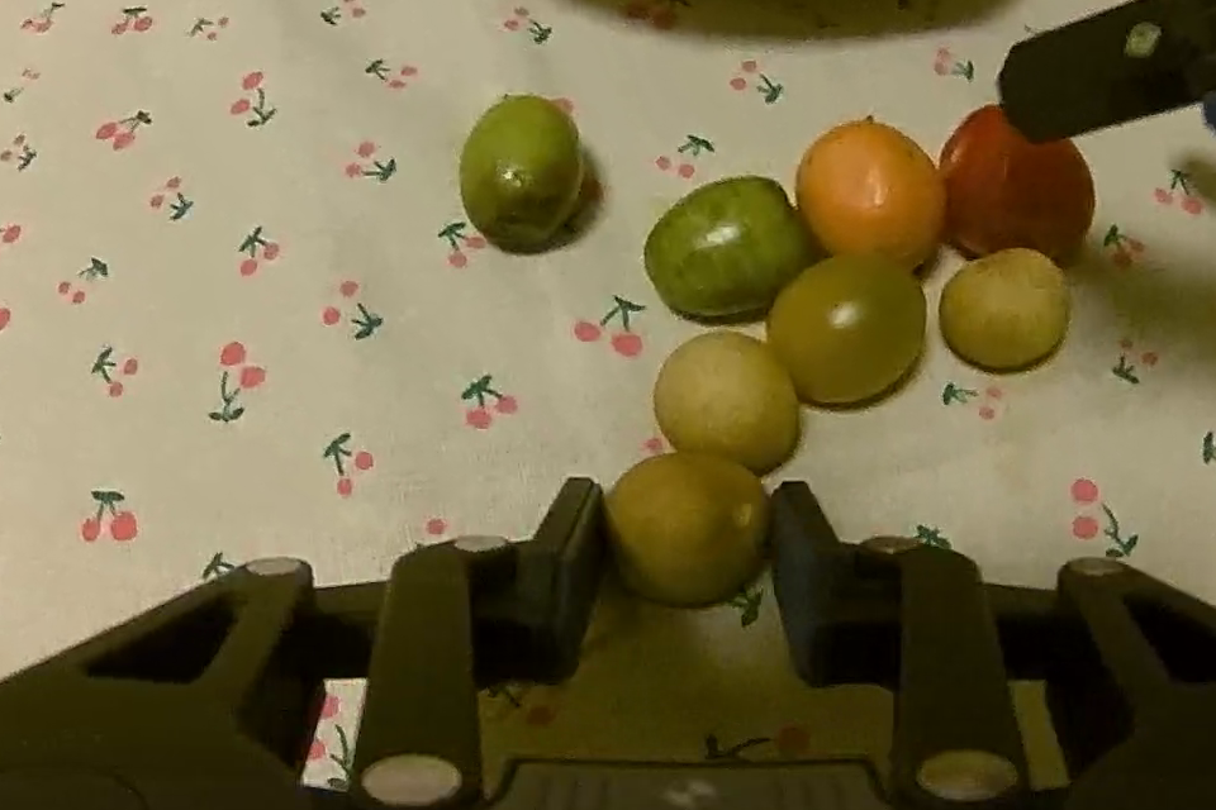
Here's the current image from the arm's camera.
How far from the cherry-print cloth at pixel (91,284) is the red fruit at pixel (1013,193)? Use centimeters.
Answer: 21.4 centimetres
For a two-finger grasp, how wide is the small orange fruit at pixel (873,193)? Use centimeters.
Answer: 3.2 centimetres
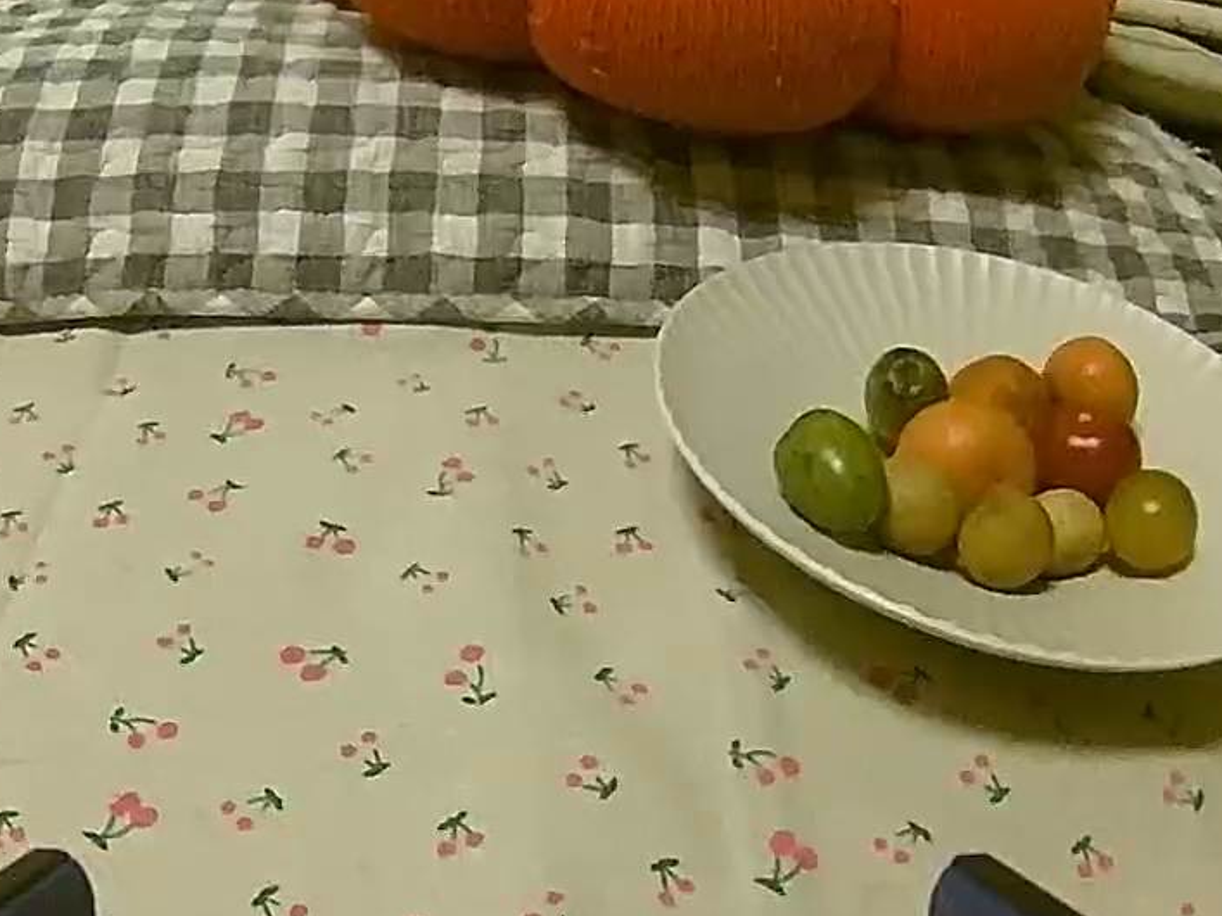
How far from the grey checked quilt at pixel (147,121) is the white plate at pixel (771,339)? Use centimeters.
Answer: 24.0 centimetres
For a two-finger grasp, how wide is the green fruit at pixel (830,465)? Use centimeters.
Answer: 3.3 centimetres
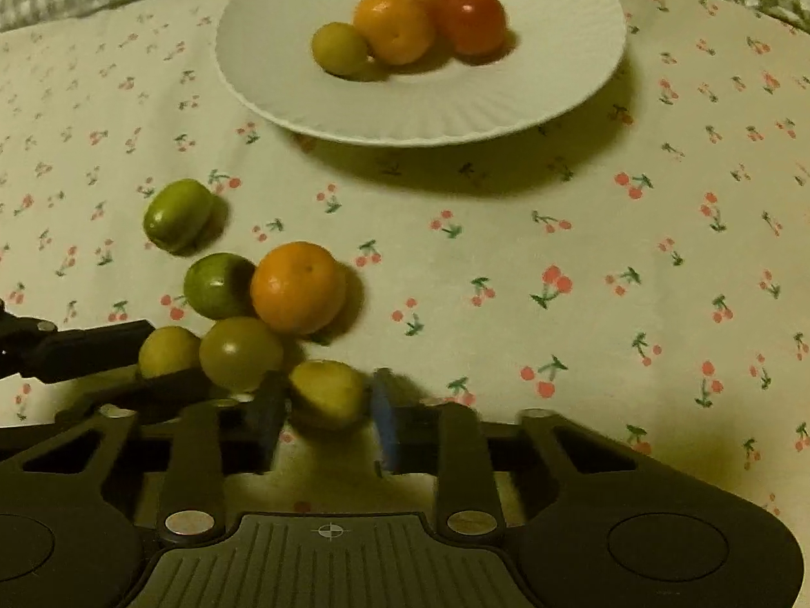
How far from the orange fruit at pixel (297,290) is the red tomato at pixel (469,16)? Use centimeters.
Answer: 15.5 centimetres
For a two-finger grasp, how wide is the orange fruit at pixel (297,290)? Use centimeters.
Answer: 3.5 centimetres
